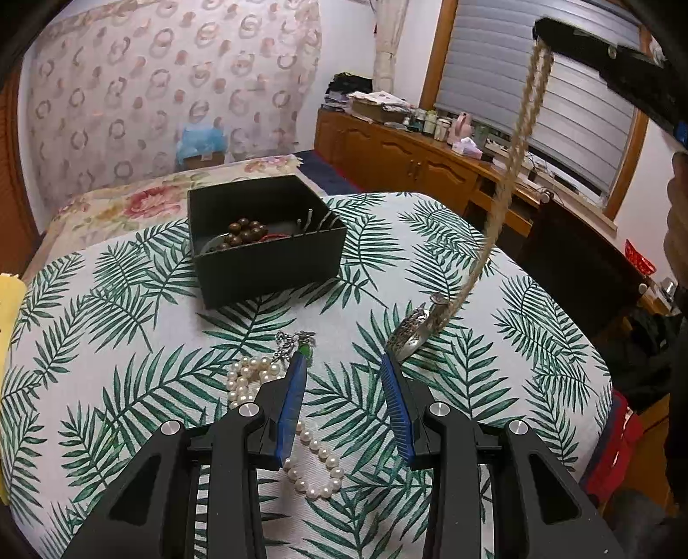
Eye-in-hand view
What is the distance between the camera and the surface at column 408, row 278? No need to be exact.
28 centimetres
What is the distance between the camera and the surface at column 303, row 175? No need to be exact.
122 centimetres
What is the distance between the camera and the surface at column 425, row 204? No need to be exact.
44 centimetres
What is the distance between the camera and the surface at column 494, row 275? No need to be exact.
32 centimetres
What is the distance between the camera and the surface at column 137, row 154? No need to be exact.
132 centimetres
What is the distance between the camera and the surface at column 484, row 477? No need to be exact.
13 centimetres
